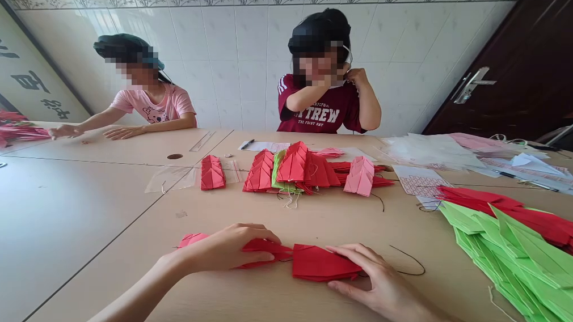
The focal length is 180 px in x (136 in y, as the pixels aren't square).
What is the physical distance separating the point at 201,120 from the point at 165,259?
2170 mm

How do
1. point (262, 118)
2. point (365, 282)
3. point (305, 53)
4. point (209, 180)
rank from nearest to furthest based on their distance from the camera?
1. point (365, 282)
2. point (209, 180)
3. point (305, 53)
4. point (262, 118)

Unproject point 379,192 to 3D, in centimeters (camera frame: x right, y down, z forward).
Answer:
(23.4, 10.9, 47.6)

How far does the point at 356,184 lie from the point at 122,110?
49.25 inches

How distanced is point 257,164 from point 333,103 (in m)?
0.65

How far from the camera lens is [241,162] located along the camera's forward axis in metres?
0.58

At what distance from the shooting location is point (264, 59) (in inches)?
63.09

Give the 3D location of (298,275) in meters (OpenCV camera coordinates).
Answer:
(0.018, 0.217, 0.234)

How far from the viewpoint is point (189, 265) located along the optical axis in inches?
6.66

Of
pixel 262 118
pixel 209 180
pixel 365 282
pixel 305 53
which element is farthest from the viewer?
pixel 262 118

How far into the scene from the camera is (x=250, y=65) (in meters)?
1.62

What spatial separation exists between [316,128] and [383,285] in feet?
2.89

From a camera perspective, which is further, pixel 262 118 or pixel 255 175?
pixel 262 118

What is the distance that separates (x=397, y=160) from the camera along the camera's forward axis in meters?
0.69

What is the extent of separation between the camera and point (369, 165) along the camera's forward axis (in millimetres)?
542

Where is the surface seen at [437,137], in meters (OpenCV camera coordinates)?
(0.656, -0.128, 0.895)

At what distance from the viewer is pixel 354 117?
0.96 meters

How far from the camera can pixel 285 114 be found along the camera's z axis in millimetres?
880

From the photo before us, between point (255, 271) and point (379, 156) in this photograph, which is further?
point (379, 156)

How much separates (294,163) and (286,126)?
619 millimetres

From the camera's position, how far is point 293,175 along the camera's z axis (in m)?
0.40

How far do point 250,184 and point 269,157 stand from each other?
0.489 ft

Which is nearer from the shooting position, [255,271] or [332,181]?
[255,271]
